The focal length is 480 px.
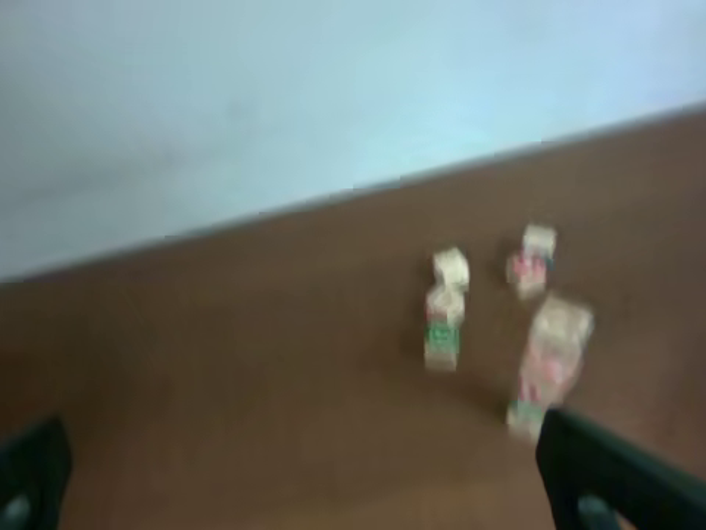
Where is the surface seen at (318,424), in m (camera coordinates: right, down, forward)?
(-0.035, 0.160, 0.476)

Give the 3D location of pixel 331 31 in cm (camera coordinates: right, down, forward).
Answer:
(-2.5, -26.7, 54.6)

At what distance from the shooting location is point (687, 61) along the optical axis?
67.8cm

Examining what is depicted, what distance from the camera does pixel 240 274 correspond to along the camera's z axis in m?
0.632

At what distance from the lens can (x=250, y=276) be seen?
2.058 feet

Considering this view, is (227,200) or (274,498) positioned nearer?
(274,498)

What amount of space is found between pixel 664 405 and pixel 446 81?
0.429 m

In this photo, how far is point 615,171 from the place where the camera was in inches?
26.21

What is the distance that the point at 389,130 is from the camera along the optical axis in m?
0.656

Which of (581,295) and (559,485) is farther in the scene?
(581,295)

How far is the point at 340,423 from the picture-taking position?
473 mm

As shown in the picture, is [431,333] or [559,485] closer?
[559,485]

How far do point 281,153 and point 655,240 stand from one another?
465 mm

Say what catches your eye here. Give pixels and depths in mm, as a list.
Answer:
- tower [547, 361]: 354 mm

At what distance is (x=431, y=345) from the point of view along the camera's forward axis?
0.490 meters

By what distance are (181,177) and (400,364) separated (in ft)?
1.260

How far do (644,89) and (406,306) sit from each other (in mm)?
468

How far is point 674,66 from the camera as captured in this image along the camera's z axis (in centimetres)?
67.9
